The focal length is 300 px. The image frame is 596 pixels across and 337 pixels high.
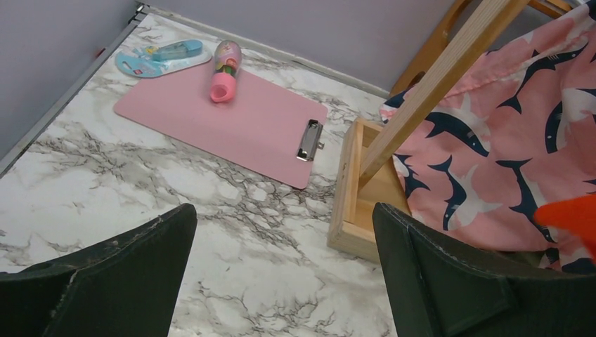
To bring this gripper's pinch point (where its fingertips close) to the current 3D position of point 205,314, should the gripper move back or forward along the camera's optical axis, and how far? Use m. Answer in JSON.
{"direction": "forward", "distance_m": 0.185}

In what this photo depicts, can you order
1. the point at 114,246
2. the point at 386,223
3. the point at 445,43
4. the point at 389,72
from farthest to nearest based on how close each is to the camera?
the point at 389,72 > the point at 445,43 > the point at 386,223 > the point at 114,246

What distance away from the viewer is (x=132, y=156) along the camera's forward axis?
16.18 inches

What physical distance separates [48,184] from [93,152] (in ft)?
0.209

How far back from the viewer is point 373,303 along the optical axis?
40.8 cm

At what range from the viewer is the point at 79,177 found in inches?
14.64

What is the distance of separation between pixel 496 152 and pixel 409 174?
14.4cm

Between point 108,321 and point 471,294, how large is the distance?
0.297 feet

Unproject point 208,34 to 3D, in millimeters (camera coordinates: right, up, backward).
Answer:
(-189, 282, -619)

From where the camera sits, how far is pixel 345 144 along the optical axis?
1.778 ft

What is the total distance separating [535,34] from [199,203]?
0.537 meters

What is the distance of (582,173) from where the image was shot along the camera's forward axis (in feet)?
1.401

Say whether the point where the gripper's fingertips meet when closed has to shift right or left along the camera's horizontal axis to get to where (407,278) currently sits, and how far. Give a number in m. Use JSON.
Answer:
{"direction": "right", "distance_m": 0.044}

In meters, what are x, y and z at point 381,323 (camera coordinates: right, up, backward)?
(0.105, -0.198, -0.395)

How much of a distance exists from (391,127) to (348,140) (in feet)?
0.409

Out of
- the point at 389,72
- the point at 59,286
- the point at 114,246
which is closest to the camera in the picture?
the point at 59,286

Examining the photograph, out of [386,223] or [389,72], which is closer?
[386,223]

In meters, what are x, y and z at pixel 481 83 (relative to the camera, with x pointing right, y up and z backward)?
(0.288, 0.141, -0.482)

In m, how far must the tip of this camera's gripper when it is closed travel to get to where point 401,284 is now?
0.062

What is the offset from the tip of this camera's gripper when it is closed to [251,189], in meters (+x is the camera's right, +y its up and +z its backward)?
(-0.064, -0.007, -0.296)

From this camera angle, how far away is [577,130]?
1.391ft

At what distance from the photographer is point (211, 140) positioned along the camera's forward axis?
468mm

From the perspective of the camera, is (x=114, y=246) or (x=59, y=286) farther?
(x=114, y=246)

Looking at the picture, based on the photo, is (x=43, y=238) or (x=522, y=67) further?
(x=522, y=67)

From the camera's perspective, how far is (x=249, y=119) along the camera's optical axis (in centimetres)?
52.0

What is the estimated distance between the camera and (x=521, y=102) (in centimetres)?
48.0

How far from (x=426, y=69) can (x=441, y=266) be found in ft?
1.927
